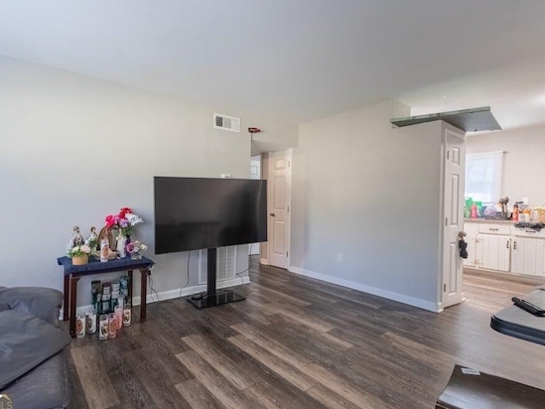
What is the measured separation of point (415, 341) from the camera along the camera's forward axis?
282cm

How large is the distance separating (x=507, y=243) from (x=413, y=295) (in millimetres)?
2579

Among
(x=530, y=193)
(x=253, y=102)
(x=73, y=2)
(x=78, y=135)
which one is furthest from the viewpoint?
(x=530, y=193)

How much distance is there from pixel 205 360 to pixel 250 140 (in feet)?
10.4

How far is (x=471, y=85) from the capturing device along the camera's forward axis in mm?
3444

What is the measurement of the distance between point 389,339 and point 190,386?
6.11 ft

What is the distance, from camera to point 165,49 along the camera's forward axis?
2658 mm

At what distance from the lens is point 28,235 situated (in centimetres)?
295

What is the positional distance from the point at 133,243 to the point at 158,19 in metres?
2.17

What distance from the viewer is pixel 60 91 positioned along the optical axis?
308 centimetres

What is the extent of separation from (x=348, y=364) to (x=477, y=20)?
2.77 meters

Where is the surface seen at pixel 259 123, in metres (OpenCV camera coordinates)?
(-0.21, -1.28, 4.73)

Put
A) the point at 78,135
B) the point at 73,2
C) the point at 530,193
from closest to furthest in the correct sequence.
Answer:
the point at 73,2 → the point at 78,135 → the point at 530,193

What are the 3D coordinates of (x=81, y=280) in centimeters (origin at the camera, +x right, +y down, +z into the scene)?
(-209, 83, 326)

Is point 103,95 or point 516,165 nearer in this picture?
point 103,95

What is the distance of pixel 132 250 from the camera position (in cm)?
321

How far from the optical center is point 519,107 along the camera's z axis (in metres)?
4.23

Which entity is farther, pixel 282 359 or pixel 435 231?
pixel 435 231

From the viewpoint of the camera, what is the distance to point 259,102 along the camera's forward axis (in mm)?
4116

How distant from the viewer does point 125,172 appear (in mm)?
3503

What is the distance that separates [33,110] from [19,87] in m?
0.23

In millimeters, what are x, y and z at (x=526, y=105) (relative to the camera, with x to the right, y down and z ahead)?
(3465, -1348, 4132)

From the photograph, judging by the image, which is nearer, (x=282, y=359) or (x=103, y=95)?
(x=282, y=359)
